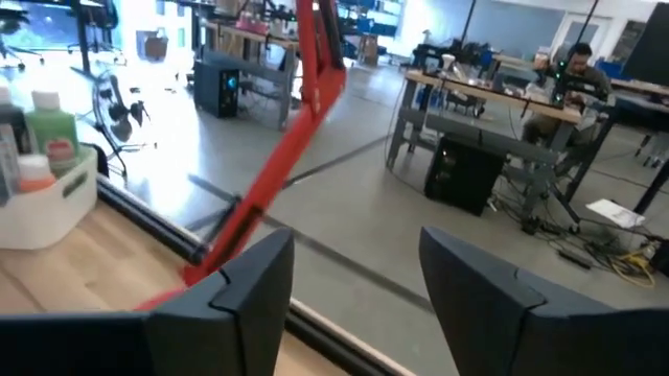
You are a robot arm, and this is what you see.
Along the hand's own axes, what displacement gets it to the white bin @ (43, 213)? left: 341 millimeters, down: 110 millimeters and forward: 250 millimeters
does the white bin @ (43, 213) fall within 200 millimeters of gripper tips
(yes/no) no
